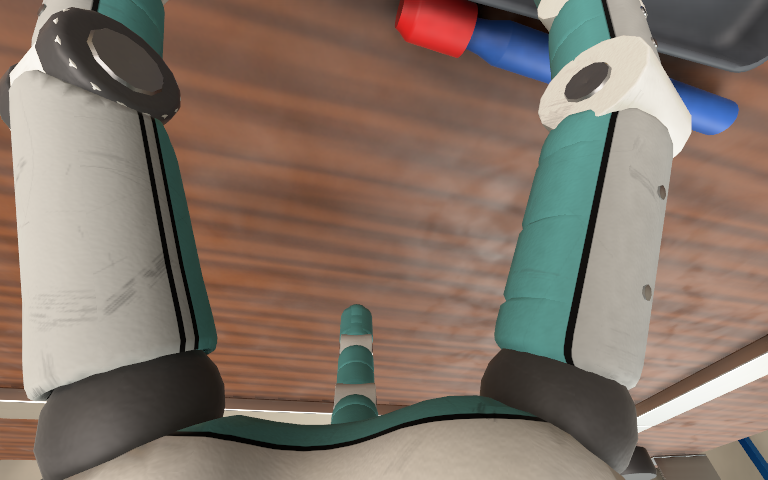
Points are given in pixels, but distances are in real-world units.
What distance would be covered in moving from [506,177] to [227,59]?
14.6 centimetres

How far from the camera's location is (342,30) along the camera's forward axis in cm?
13.8

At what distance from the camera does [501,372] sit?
0.047 m

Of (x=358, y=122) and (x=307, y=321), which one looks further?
(x=307, y=321)

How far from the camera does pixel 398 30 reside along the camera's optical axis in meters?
0.129

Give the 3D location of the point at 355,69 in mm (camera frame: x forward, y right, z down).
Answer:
(149, -12, -73)

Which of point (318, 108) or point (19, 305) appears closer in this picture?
point (318, 108)

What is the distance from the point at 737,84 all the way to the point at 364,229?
193mm

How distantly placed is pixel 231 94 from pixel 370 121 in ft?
0.205

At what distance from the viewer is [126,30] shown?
5.6 centimetres

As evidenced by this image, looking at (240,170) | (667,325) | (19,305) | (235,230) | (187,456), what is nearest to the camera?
(187,456)

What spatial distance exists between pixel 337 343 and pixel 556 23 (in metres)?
0.285

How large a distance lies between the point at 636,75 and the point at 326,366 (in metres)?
0.338

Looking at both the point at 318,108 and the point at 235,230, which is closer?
the point at 318,108

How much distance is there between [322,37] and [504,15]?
0.072 metres

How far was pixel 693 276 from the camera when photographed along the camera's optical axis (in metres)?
0.261

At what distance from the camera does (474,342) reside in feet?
1.045

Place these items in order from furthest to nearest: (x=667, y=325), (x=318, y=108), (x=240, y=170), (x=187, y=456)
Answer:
(x=667, y=325), (x=240, y=170), (x=318, y=108), (x=187, y=456)

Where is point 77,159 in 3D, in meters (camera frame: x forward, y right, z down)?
(0.044, -0.038, -0.010)

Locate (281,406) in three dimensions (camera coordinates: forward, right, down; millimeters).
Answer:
(387, -113, 184)

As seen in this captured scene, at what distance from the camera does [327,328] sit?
0.959 ft

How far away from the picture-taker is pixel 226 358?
32.2 centimetres

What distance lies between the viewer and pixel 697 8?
0.131 m
